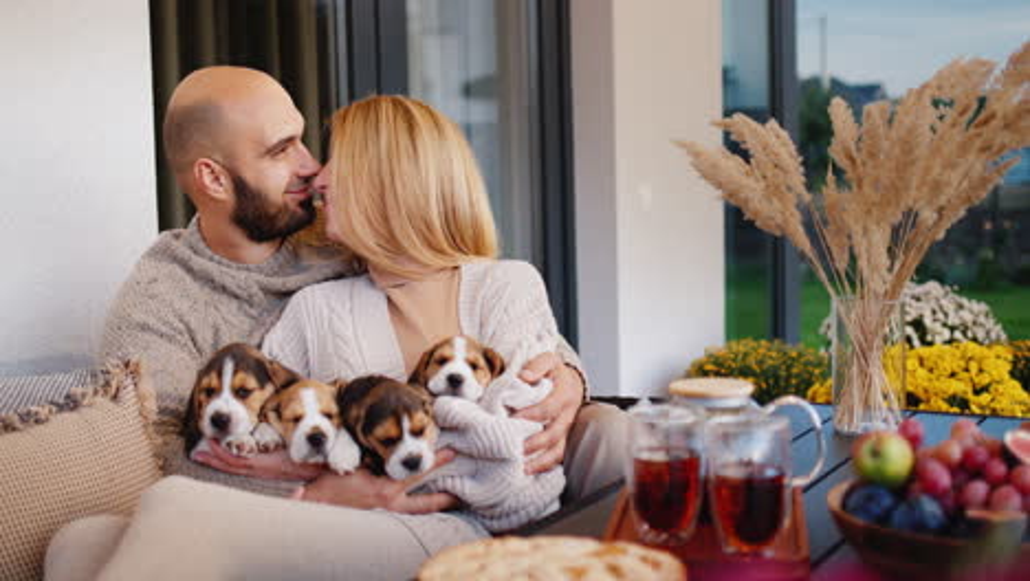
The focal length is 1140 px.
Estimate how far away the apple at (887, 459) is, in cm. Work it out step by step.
Edge pixels: (851, 457), (915, 457)
Physical size: about 7.2 cm
Size in the image = 915 - 851 = 64 px
Distance from the camera = focal length * physical size / size in the image = 1140 * 7.2 / 64 = 128.2 cm
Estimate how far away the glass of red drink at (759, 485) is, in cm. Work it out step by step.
Edge pixels: (770, 402), (770, 555)
Physical size: about 17.1 cm
Size in the image = 555 - 402 = 153 px
Distance from the camera = focal length * physical size / size in the image = 1140 * 17.1 / 153 = 127.4 cm
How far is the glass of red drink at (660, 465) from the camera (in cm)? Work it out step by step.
Edge pixels: (666, 403), (666, 546)
Physical size: about 16.8 cm
Size in the image = 546 - 403 = 143 px
Distance from the camera = focal length * physical size / size in the image = 1140 * 16.8 / 143 = 133.9 cm
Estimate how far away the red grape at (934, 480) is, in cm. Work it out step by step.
Edge pixels: (933, 458), (934, 496)
Physical size: about 4.1 cm
Size in the image = sqrt((934 - 933)^2 + (496 - 458)^2) = 38 px
Distance from the camera = focal length * physical size / size in the image = 1140 * 4.1 / 38 = 123.0 cm
